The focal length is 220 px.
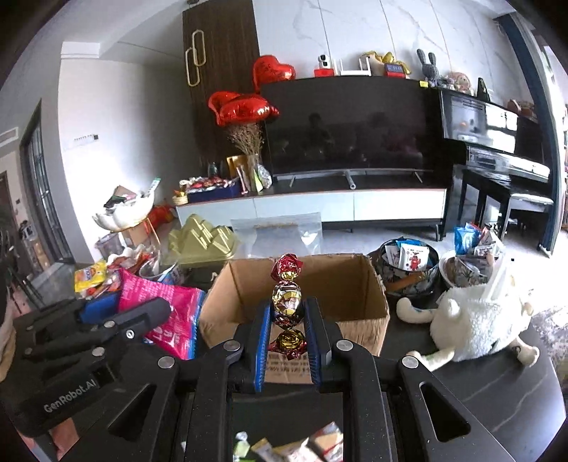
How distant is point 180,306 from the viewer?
13.6 cm

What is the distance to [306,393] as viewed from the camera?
0.28 metres

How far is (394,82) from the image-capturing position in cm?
107.4

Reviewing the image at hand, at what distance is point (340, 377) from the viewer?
6.6 centimetres

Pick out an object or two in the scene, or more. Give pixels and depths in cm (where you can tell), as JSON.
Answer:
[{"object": "dark table", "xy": [497, 384]}, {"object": "white media console", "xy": [348, 210], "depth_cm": 134.3}]

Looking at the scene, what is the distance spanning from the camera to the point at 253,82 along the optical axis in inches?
51.10

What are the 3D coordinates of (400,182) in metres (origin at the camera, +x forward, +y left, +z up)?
(1.323, -0.783, 0.430)

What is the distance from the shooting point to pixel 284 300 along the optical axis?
115 mm

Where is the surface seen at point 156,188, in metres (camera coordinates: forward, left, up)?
(2.472, 1.740, 0.745)

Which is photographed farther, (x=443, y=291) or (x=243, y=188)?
(x=243, y=188)

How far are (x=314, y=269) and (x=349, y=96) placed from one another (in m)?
1.41

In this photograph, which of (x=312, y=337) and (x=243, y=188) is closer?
(x=312, y=337)

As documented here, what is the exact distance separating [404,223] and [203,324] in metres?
1.42

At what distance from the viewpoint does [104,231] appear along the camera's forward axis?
170.4 centimetres

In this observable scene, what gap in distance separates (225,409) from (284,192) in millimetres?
1383

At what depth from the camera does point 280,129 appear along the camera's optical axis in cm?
141.3

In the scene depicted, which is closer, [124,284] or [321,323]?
[321,323]

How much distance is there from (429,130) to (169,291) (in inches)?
70.71
